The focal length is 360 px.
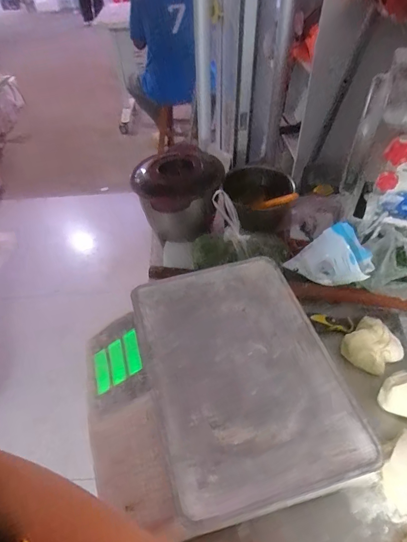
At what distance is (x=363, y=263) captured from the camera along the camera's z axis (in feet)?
2.033

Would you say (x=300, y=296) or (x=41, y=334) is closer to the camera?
(x=300, y=296)

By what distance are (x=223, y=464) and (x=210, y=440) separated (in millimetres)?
30

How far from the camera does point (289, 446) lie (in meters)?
0.427

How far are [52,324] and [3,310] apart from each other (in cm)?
21.4

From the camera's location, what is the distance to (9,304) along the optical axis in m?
1.533

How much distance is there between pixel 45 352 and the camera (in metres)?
1.467

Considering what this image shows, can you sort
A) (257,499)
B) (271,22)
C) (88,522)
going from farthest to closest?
(271,22) > (257,499) > (88,522)

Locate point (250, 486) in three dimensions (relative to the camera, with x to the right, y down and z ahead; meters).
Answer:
(0.052, 0.240, 0.397)

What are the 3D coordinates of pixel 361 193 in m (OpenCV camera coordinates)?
(0.243, -0.118, 0.570)

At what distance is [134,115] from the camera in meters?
2.649

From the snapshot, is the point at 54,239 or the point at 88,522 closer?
the point at 88,522

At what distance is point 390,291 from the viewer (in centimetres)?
63.8

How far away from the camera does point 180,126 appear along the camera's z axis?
2362 millimetres

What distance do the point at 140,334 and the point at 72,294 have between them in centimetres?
119.3

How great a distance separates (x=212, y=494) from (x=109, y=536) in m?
0.119

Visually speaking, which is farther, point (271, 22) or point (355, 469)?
point (271, 22)

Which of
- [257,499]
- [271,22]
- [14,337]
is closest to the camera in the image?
[257,499]

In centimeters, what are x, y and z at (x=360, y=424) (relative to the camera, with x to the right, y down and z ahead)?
(18.9, 18.5, 43.7)

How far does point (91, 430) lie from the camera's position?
0.511 m

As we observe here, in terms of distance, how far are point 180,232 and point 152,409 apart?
0.417 metres

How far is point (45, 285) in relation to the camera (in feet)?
5.354

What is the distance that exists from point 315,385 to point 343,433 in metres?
0.064
